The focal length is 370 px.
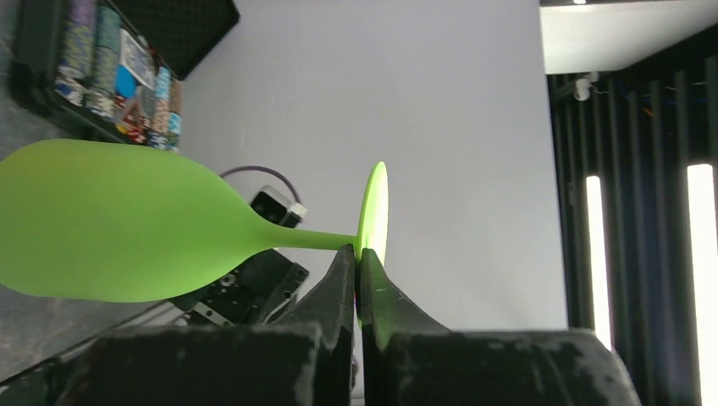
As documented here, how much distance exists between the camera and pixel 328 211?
885 mm

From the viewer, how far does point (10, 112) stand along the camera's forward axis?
1.473 ft

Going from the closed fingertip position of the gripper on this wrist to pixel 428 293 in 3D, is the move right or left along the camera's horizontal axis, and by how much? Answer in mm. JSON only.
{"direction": "right", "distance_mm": 156}

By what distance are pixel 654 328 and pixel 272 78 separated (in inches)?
93.98

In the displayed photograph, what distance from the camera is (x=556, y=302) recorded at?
2.967 feet

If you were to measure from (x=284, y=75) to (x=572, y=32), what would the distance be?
128.1 cm

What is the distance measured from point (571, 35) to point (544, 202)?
40.43 inches

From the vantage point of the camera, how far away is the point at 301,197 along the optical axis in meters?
0.88

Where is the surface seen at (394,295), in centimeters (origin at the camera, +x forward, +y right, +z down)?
(9.0, 0.7, 2.3)

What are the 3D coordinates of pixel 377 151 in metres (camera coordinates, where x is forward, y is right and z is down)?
(0.891, 0.030, -0.128)

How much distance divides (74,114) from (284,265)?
0.36 m

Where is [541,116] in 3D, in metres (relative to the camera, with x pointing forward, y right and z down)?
(0.906, 0.440, -0.220)

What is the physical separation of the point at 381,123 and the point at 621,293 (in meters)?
2.19

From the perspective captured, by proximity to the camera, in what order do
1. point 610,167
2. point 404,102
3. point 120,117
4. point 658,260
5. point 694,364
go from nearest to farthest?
point 120,117 < point 404,102 < point 694,364 < point 658,260 < point 610,167

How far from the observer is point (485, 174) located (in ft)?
2.95

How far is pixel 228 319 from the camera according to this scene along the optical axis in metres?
0.38

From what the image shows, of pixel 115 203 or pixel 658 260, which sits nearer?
pixel 115 203

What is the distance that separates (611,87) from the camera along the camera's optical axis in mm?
2171

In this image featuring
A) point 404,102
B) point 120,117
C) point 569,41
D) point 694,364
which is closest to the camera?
point 120,117

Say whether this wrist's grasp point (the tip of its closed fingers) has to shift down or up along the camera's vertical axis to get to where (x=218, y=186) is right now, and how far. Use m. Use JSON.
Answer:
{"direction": "up", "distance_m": 0.026}

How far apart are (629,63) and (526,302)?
168.4 cm

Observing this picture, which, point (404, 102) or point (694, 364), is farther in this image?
point (694, 364)

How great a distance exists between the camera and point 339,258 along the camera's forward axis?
121 mm

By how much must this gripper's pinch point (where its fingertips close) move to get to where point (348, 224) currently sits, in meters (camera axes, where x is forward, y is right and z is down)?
(0.737, -0.038, 0.030)

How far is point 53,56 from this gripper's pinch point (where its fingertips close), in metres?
0.54

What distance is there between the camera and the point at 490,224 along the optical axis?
35.41 inches

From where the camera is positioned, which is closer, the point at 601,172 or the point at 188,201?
the point at 188,201
